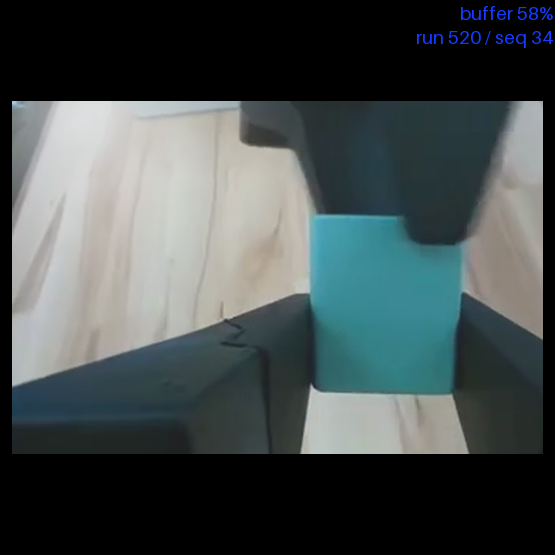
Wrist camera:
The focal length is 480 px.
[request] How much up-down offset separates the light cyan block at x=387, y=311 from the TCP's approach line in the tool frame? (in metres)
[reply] up: 0.009
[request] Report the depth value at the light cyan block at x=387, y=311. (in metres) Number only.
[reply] 0.093
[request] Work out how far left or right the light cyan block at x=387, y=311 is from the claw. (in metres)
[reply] right: 0.001
